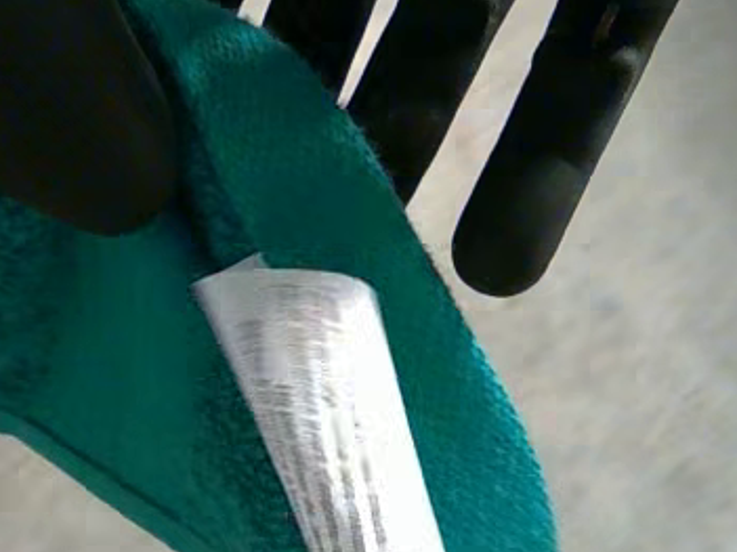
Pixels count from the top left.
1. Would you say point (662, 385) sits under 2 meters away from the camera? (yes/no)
yes
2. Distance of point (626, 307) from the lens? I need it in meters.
0.868
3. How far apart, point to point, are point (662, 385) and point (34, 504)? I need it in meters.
0.607
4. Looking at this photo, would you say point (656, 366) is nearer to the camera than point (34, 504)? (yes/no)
no
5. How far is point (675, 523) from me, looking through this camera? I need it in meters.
0.795
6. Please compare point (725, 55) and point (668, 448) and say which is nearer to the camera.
point (668, 448)
